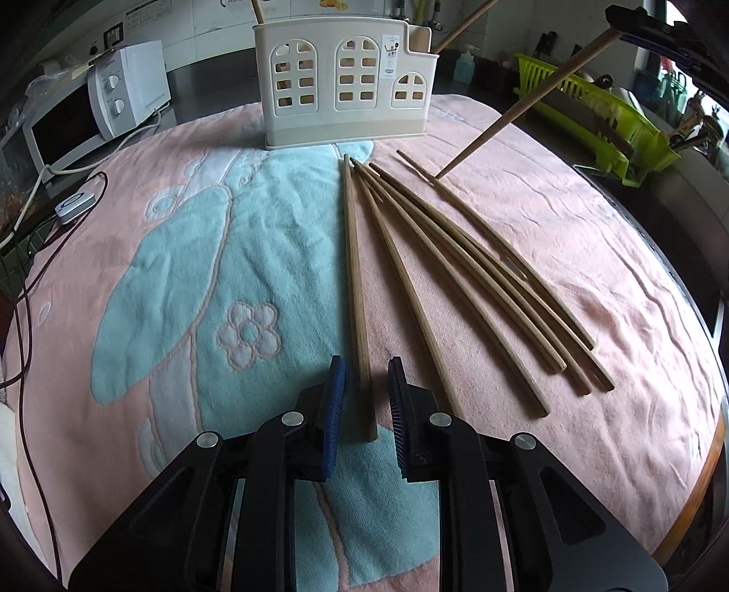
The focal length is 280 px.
Query: What's the z-distance of the cream utensil holder near (342, 82) from the camera?
Result: 22.1 cm
Query: Tell me the distance between the camera and the surface at (468, 140).
Result: 30.5 cm
Query: What's the as-the-crow-flies distance from the cream utensil holder near (342, 82) to the surface at (392, 467)?
Result: 31.0 cm
Query: Judging from the image, how far is the surface at (468, 140) from the surface at (355, 201)?
Result: 21.2 cm
Query: Checking: how far is the surface at (366, 192) from the surface at (292, 286)?
Result: 10.1 cm
Query: How far away does the surface at (292, 286) sit from the point where this was shot?
Result: 15.6 cm
